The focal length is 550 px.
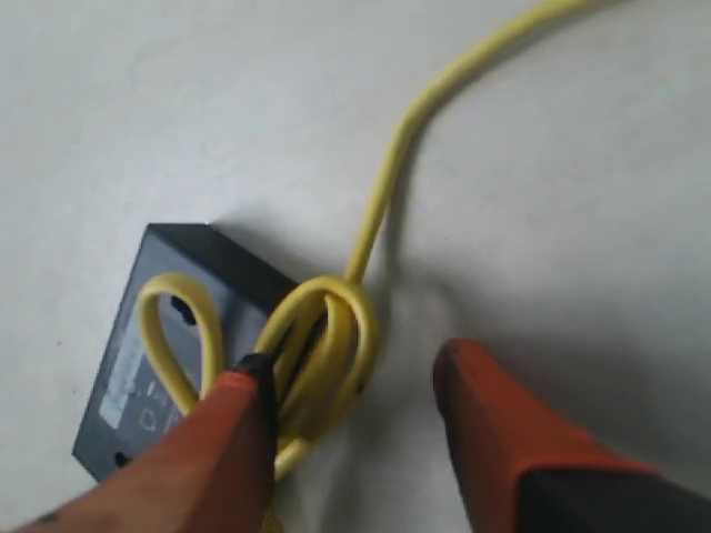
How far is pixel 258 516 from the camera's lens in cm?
8.9

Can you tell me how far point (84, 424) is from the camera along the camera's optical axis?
0.568 feet

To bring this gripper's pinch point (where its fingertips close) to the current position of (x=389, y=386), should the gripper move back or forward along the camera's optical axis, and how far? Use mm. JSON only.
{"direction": "forward", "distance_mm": 27}

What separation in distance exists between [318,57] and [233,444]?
0.111 m

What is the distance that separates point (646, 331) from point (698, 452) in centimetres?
2.6

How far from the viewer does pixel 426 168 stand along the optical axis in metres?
0.140

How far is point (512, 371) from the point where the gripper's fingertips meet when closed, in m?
0.038

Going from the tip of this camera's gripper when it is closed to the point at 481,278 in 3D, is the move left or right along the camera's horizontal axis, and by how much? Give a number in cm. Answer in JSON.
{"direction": "right", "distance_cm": 3.0}

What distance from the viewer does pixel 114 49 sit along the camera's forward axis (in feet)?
0.644

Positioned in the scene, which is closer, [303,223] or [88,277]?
[303,223]

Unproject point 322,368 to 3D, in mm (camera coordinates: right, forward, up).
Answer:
(-7, 122, -28)

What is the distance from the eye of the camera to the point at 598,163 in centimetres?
12.1

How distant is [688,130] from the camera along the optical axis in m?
0.113

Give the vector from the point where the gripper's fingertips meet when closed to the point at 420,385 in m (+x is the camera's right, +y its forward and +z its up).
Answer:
(0.016, 0.023, -0.004)

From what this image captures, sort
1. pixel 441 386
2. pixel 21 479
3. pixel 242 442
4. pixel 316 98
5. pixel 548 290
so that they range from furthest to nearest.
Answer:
pixel 21 479 → pixel 316 98 → pixel 548 290 → pixel 441 386 → pixel 242 442

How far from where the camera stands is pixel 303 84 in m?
0.158

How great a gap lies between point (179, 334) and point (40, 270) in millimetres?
108

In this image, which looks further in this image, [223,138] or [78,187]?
[78,187]

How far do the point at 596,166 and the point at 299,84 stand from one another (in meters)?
0.084

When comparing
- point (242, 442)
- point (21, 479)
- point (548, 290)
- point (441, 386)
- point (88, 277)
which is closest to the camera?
point (242, 442)

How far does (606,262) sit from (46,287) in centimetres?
20.4

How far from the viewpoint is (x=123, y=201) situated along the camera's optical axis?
7.74 inches

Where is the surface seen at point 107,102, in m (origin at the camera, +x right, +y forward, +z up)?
(-0.089, 0.199, 0.051)

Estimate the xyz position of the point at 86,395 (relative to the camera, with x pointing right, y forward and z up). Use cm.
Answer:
(-10.2, 21.0, -5.8)

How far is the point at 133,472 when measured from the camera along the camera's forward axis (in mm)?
74
